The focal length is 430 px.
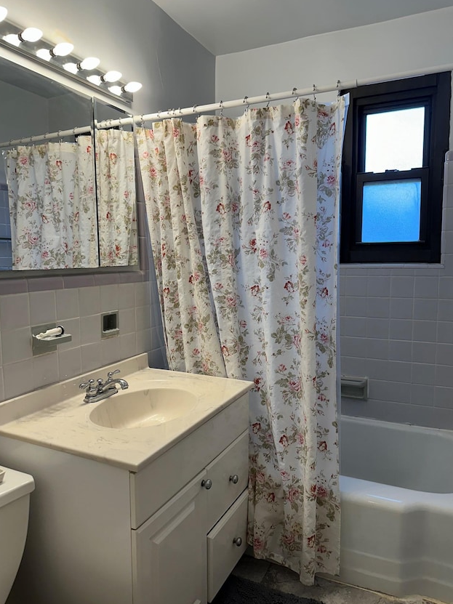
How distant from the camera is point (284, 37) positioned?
2366 mm

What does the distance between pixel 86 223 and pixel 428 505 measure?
1.68 metres

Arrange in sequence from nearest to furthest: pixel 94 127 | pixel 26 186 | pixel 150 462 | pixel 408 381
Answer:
pixel 150 462 → pixel 26 186 → pixel 94 127 → pixel 408 381

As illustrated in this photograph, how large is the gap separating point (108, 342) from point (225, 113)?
62.7 inches

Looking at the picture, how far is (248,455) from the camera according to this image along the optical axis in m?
1.76

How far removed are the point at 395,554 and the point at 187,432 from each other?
102 centimetres

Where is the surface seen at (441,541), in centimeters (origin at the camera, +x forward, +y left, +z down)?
(161, -80, 89)

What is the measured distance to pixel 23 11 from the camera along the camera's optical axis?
1.39m

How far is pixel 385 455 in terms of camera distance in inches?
93.8

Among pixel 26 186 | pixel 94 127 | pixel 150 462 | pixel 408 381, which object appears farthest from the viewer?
pixel 408 381

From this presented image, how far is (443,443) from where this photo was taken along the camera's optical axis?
2.27 metres

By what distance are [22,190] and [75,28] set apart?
695 millimetres

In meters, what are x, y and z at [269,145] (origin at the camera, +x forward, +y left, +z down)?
(1.61, -0.16, -0.58)

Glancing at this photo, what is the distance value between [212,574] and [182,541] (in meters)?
0.30

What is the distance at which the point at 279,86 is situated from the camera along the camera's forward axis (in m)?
2.48

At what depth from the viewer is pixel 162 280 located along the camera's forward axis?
6.14ft

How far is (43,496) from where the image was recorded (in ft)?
4.13

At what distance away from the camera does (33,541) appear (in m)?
1.30

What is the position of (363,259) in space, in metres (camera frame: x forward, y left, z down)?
(2.49, -0.79, -0.24)

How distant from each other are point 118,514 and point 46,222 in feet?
3.17

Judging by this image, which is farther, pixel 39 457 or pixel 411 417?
pixel 411 417

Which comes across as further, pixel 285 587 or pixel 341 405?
pixel 341 405

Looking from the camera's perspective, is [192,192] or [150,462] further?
[192,192]
